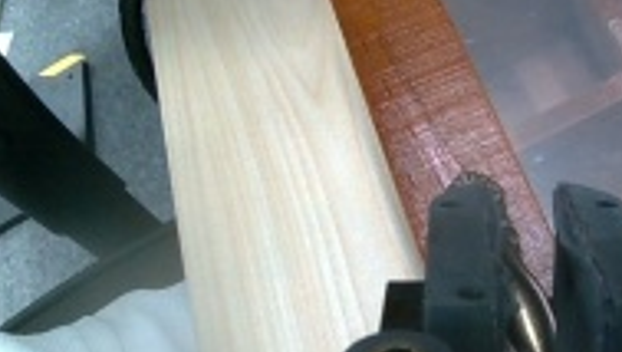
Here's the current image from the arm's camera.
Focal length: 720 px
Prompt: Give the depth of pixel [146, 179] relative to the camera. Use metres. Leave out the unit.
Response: 1.440

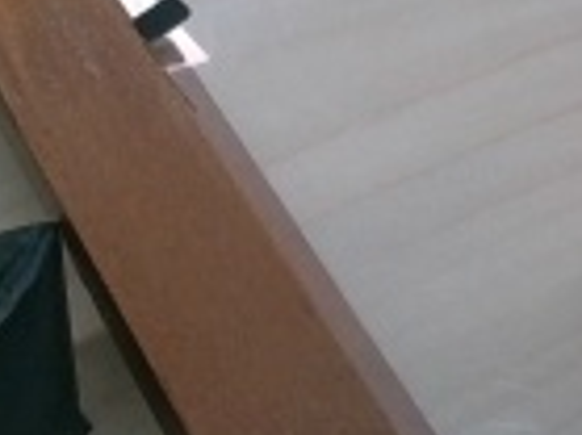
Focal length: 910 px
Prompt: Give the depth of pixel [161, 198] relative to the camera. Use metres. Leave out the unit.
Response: 0.091

